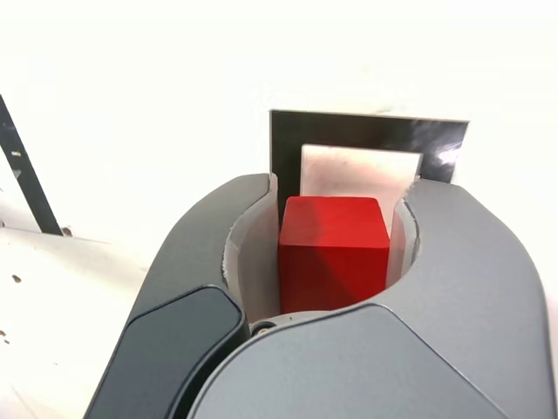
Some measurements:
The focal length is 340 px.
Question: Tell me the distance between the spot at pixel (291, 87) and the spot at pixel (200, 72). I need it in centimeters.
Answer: Estimated: 4.9 centimeters.

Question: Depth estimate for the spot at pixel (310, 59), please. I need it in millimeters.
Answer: It's 161 millimeters away.

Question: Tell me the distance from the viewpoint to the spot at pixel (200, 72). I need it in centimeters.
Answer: Its depth is about 17.6 centimeters.

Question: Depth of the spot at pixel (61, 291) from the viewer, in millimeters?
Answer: I'd estimate 308 millimeters.

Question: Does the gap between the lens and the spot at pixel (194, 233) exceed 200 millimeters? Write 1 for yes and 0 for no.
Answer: 0

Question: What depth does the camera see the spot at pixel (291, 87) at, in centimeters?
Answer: It's 17.0 centimeters away.

